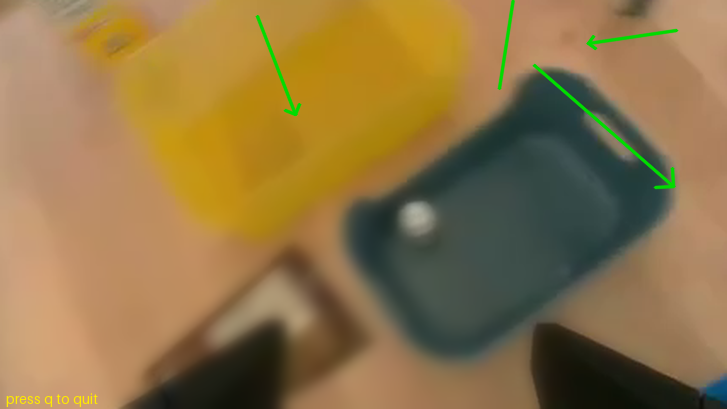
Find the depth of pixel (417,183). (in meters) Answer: 0.320
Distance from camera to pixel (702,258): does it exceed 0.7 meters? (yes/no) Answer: no
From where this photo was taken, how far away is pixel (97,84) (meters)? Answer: 0.424
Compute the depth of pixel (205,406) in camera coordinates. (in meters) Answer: 0.067
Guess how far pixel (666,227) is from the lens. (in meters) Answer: 0.318
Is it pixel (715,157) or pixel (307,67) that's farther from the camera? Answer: pixel (307,67)
